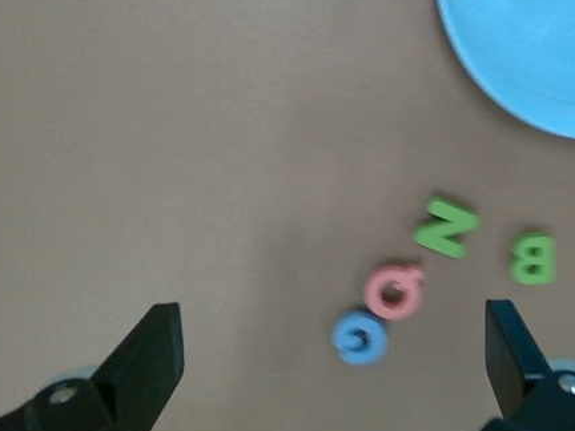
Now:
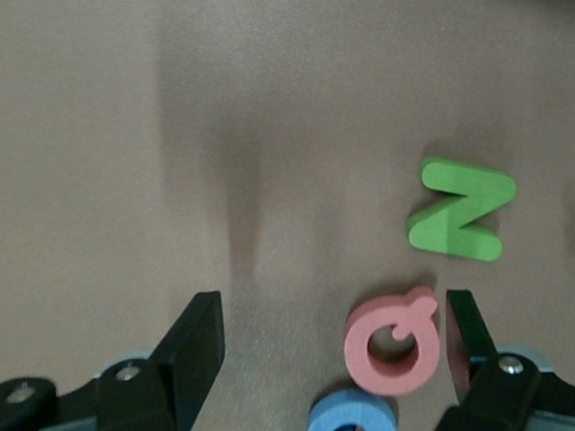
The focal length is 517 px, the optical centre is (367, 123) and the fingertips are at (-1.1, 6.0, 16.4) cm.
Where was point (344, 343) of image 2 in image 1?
[364, 285]
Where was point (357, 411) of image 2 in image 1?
[366, 323]
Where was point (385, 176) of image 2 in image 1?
[408, 201]
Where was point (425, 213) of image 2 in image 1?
[425, 226]
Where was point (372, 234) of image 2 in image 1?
[392, 230]
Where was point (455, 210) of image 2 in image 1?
[443, 228]
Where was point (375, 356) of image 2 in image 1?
[381, 296]
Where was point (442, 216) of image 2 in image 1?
[435, 229]
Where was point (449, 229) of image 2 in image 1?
[436, 237]
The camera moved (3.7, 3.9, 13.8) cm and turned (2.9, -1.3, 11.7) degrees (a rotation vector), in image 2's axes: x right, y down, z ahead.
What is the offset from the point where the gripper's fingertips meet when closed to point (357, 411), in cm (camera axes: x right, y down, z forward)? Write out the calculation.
In image 1: (366, 323)
Lens distortion: small
Corrected for the turn = (366, 323) rotated by (-2.9, 1.3, -11.7) degrees = (422, 348)
Disparity in x = 422 - 357 = 65 px
Pixels from centre = 422 - 367 = 55 px
Depth = (focal length * move right - pixels from centre * move ahead) / disparity = (517 * 3.7 - 55 * 13.8) / 65 = (1912.9 - 759) / 65 = 1153.9 / 65 = 17.8 cm
Right of the camera: about -0.4 cm
Down from the camera: about 10.1 cm
Offset = (right, down, depth) - fingertips = (-0.4, 10.1, 17.8) - (-1.1, 6.0, 16.4) = (0.7, 4.1, 1.4) cm
Is that point where the fingertips would close? no
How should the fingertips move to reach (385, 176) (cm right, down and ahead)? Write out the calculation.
In image 1: (408, 201)
Lens distortion: small
Corrected for the turn = (408, 201) rotated by (-2.9, 1.3, -11.7) degrees = (438, 217)
Disparity in x = 438 - 385 = 53 px
Pixels from centre = 438 - 367 = 71 px
Depth = (focal length * move right - pixels from centre * move ahead) / disparity = (517 * 3.7 - 71 * 13.8) / 53 = (1912.9 - 979.8) / 53 = 933.1 / 53 = 17.6 cm
Right of the camera = (x - centre x) * depth / focal length = (385 - 367) * 17.6 / 517 = 0.6 cm
Down from the camera = (y - centre y) * depth / focal length = (176 - 123) * 17.6 / 517 = 1.8 cm
Offset = (right, down, depth) - fingertips = (0.6, 1.8, 17.6) - (-1.1, 6.0, 16.4) = (1.7, -4.2, 1.2) cm
Is that point where the fingertips would close? no
